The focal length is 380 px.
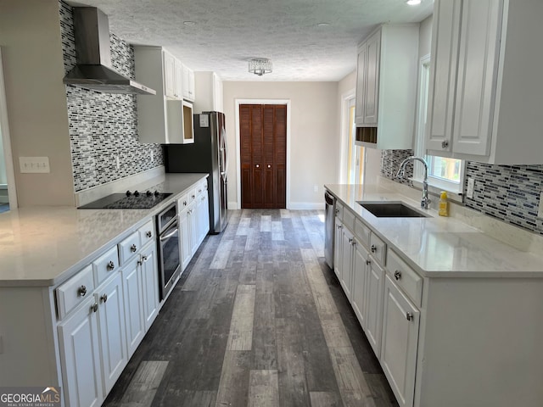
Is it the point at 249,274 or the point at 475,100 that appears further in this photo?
the point at 249,274

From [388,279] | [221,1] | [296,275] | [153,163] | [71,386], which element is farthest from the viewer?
[153,163]

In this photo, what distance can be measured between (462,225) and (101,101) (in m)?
3.03

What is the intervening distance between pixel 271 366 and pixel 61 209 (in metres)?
1.90

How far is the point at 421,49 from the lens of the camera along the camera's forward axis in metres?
3.21

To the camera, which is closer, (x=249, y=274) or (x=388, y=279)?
(x=388, y=279)

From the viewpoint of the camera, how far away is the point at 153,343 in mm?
2635

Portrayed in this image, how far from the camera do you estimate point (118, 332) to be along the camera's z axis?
2.12m

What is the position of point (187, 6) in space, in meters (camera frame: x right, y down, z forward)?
(-0.63, -1.46, 2.78)

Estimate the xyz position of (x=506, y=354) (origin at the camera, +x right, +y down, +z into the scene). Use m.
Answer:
(1.04, 0.67, 1.66)

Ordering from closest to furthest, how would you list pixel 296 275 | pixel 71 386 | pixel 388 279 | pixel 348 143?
pixel 71 386 → pixel 388 279 → pixel 296 275 → pixel 348 143

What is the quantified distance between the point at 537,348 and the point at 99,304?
2.05 metres

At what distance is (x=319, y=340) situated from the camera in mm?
2689

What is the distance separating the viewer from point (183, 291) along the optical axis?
3.52m

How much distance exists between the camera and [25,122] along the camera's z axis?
108 inches

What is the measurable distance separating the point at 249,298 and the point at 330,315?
76cm

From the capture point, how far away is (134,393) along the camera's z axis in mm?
2125

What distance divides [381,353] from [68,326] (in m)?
1.66

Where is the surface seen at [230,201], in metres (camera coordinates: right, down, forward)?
(-0.79, -0.04, 7.22)

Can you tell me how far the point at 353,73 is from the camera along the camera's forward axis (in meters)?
5.66

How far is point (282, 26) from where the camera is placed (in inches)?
130

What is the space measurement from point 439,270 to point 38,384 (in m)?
1.74
